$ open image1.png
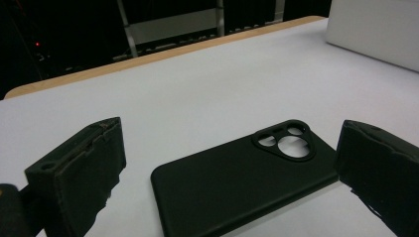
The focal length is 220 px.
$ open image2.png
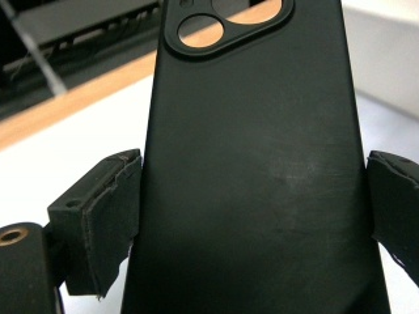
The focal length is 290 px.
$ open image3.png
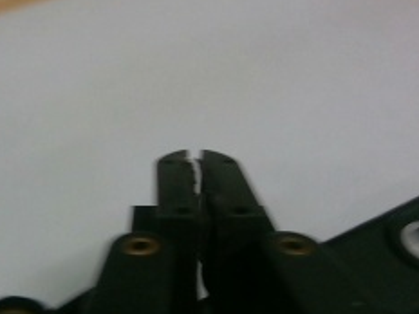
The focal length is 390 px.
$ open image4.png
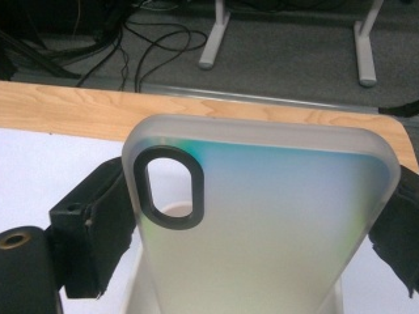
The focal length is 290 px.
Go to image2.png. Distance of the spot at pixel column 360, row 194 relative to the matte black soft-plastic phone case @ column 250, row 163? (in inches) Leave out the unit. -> 1.5
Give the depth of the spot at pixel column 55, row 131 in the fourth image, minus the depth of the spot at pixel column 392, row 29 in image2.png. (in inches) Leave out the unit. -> 3.8
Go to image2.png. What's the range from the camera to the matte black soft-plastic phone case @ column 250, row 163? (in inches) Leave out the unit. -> 3.9
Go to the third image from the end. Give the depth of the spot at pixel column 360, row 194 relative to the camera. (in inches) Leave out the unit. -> 3.6
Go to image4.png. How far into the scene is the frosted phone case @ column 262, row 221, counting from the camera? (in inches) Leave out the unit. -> 3.0
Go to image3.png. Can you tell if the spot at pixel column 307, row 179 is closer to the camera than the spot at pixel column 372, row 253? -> no
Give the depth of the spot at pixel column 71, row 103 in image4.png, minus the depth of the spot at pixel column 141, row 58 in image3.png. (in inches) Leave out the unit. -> 5.2
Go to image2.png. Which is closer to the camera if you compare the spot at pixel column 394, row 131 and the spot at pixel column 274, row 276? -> spot at pixel column 274, row 276
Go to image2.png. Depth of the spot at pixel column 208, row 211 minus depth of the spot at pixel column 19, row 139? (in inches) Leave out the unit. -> -11.6
